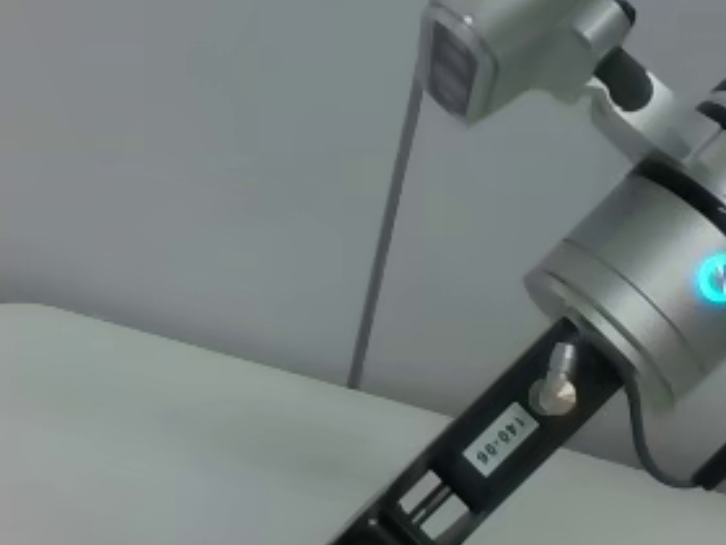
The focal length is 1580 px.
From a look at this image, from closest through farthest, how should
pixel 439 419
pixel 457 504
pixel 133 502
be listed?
pixel 457 504, pixel 133 502, pixel 439 419

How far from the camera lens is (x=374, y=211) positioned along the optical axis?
2.556 feet

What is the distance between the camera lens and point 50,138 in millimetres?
801

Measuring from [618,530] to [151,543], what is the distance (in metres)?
0.215

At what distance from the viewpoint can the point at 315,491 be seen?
0.663 meters

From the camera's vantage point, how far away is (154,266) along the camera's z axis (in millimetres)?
810

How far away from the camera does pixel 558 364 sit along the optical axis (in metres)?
0.441

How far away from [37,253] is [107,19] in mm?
131

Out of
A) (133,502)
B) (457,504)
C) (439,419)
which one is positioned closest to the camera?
(457,504)

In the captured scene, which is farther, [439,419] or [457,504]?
[439,419]

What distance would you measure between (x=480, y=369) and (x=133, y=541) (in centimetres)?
25.3

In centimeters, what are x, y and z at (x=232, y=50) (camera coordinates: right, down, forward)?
(-6.4, -10.9, 77.0)

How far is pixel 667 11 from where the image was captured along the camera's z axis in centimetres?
72.8

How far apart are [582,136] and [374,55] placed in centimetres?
10.5

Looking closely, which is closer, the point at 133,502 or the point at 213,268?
the point at 133,502

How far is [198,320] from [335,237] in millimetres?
87

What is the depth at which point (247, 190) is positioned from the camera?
0.789m

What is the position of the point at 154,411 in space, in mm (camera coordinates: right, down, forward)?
(-94, 63, 708)

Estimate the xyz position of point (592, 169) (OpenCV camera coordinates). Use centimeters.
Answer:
(10.7, -4.8, 75.4)

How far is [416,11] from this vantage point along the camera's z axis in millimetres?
748

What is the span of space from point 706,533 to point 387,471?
5.57 inches

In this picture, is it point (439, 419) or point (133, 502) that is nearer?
point (133, 502)

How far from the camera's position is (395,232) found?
2.559ft
